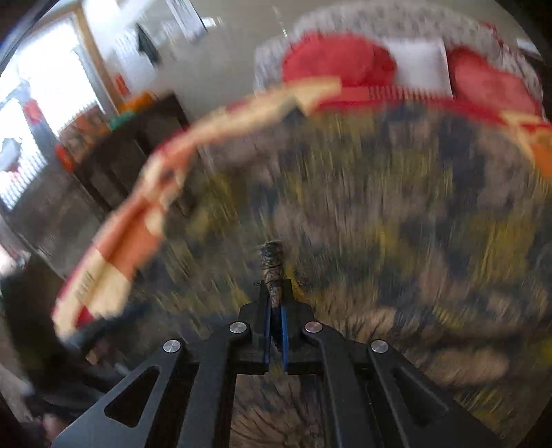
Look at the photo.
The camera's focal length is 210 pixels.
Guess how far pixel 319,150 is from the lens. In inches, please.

7.0

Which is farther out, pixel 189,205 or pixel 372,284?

pixel 189,205

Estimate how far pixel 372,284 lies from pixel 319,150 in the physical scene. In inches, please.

4.9

